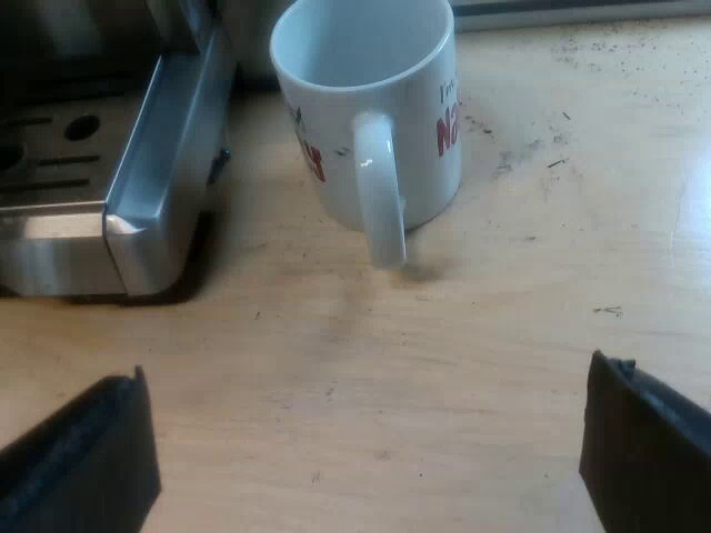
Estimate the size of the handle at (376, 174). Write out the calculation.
Physical size ≈ 6.8 cm
Opposite edges: (368, 112), (389, 267)
Size in the image = √((389 − 368)² + (267 − 112)²) = 156 px
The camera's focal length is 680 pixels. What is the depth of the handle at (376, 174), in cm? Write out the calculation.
Distance from the camera = focal length × physical size ÷ size in the image = 680 × 6.8 ÷ 156 = 29.6 cm
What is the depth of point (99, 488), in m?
0.083
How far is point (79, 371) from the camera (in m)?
0.335
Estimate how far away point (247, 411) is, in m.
0.306
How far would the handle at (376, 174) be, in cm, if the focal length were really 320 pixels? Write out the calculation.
Distance from the camera = focal length × physical size ÷ size in the image = 320 × 6.8 ÷ 156 = 13.9 cm
